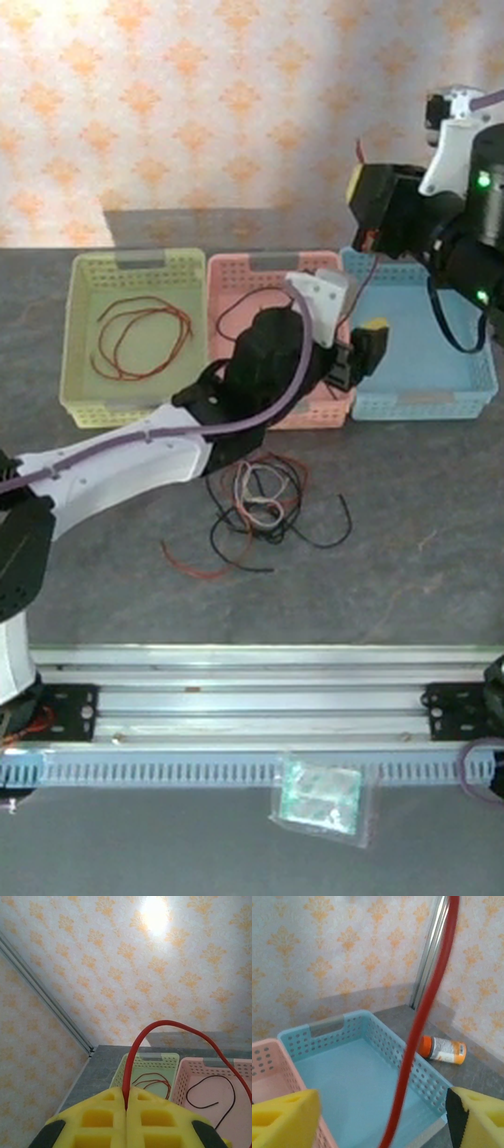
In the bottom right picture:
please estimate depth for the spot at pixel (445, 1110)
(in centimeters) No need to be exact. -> 36 cm or so.
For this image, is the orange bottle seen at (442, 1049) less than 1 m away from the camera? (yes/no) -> Yes.
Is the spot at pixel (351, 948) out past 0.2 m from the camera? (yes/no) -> Yes.
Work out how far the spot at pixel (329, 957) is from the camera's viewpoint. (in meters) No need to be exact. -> Roughly 0.47 m from the viewpoint.
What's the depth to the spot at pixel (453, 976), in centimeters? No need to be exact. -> Maybe 61 cm.
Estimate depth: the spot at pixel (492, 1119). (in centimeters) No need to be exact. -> 7 cm or so.
